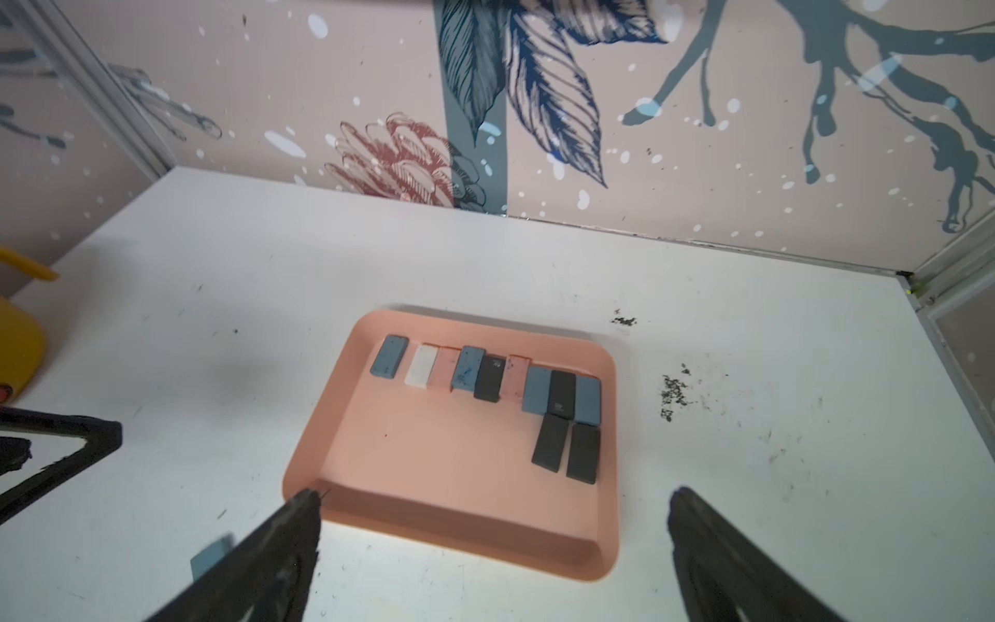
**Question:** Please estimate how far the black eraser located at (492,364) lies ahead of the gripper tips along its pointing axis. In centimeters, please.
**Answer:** 24.4

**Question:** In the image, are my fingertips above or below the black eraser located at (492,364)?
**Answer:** below

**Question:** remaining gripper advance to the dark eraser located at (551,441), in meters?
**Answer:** 0.177

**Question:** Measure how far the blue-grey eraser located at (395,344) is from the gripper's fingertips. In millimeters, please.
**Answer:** 314

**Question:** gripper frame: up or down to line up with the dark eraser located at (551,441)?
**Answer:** down

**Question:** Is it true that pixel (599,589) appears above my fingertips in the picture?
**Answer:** no

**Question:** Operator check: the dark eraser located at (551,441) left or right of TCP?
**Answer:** right

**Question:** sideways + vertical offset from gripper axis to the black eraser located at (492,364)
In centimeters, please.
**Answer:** left: 0.5; down: 12.7

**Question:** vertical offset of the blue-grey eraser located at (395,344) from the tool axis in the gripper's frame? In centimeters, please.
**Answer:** down: 12.0

